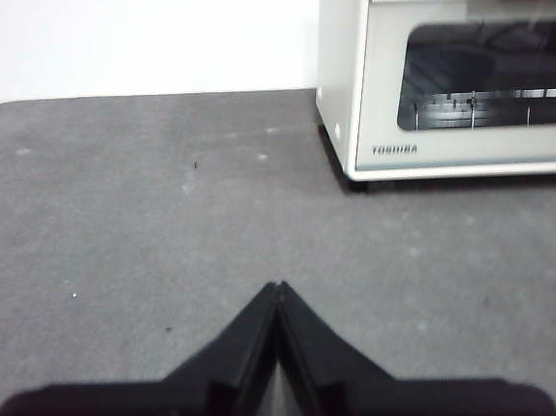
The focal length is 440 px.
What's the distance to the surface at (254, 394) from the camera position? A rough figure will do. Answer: 9 centimeters.
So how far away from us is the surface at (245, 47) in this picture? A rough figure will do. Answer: 68 centimeters.
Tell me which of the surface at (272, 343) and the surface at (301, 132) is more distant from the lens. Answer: The surface at (301, 132).
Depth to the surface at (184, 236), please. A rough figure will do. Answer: 37 centimeters.
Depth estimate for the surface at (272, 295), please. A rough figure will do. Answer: 12 centimeters.
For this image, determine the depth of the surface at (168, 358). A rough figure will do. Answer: 27 centimeters.
